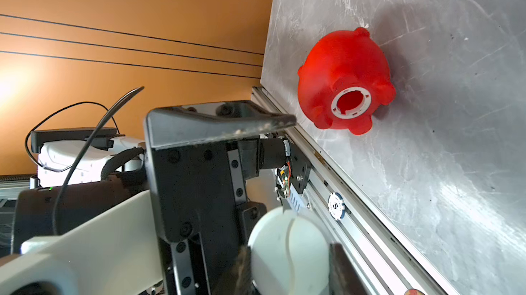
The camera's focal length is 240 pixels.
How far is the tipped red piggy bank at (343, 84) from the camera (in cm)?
26.5
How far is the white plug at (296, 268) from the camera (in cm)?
8.9
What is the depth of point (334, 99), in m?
0.264
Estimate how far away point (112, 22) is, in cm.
58.3
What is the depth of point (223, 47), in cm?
70.5
